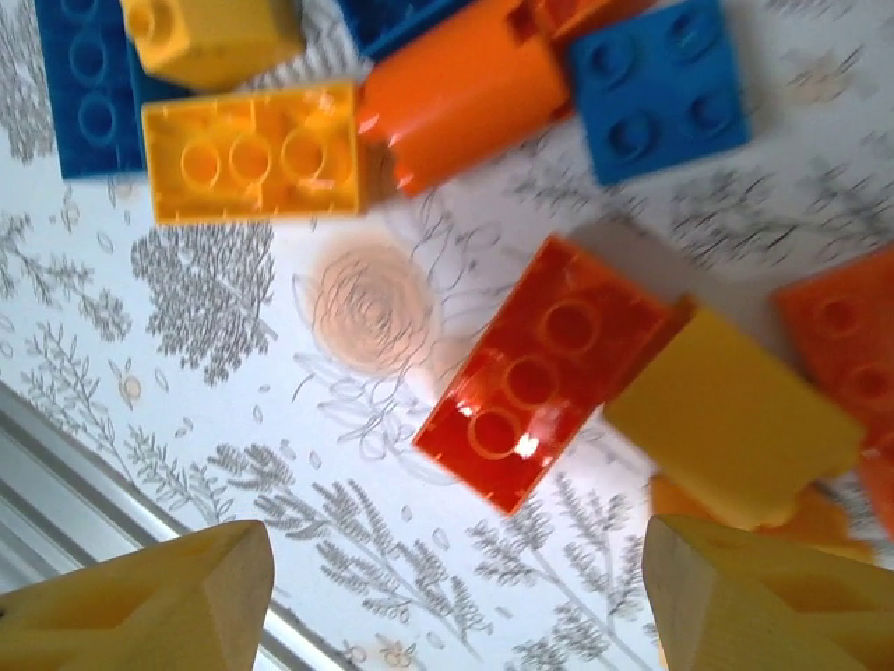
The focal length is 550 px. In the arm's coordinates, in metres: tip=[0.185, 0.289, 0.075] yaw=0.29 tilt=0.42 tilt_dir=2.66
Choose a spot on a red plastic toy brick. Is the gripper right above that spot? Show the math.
Red plastic toy brick: at (537, 371)
Spot straight below the gripper: (508, 455)
Gap right in the picture ≈ 0.006 m
Gap up in the picture ≈ 0.021 m
Picture right, in the arm's axes = (cos(yaw), sin(yaw)) = (cos(0.29), sin(0.29)) = (0.958, 0.286)
Picture up, in the arm's axes = (-sin(yaw), cos(yaw)) = (-0.286, 0.958)
Move = gap right * picture right + gap up * picture up = 0.006 * (0.958, 0.286) + 0.021 * (-0.286, 0.958) = (0.000, 0.022) m
New position = tip + move = (0.185, 0.289) + (0.000, 0.022) = (0.185, 0.311) m
Length of the move = sqrt(0.000^2 + 0.022^2) = 0.022 m
Lined up (within 0.02 m)? 0.022 >= 0.02, so no
